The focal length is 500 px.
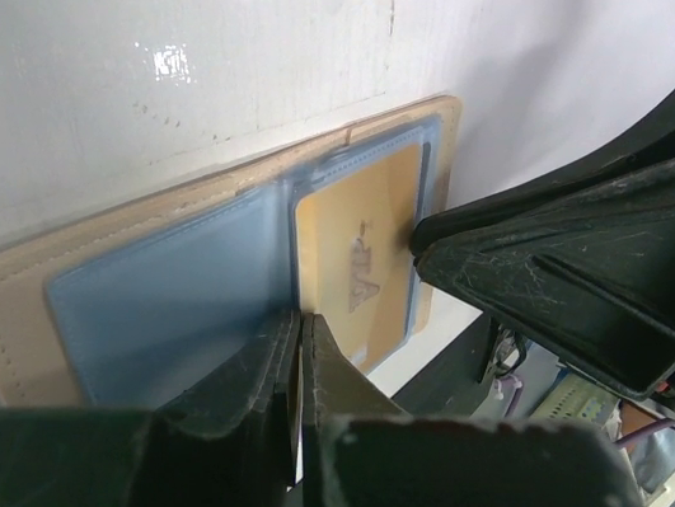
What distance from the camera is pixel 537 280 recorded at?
0.516ft

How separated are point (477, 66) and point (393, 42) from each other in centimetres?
5.6

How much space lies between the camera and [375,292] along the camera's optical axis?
0.175 m

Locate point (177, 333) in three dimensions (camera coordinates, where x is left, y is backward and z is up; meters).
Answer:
(0.039, -0.118, -0.019)

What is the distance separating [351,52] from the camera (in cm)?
13.1

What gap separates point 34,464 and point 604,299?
0.531 feet

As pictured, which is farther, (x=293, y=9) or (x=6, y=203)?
(x=293, y=9)

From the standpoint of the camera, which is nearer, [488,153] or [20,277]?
[20,277]

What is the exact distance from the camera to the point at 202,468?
0.045 meters

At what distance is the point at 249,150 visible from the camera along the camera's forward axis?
118 mm

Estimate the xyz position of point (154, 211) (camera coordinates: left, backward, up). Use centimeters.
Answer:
(3.8, -10.2, 0.9)

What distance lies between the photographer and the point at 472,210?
0.569 feet

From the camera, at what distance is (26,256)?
3.33 inches

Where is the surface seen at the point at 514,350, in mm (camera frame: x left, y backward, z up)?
(-155, -440, -85)

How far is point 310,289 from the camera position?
0.473 feet

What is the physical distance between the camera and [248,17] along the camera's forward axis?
0.103 meters

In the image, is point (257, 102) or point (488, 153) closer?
point (257, 102)

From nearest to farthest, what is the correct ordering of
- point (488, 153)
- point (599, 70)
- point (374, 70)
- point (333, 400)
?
point (333, 400) → point (374, 70) → point (488, 153) → point (599, 70)

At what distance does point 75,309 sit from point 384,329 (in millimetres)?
121

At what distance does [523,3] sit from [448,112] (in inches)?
2.22

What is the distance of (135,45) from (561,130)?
0.856ft

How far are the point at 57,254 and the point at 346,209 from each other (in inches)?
3.07

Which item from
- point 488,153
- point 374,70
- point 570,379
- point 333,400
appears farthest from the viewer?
point 570,379
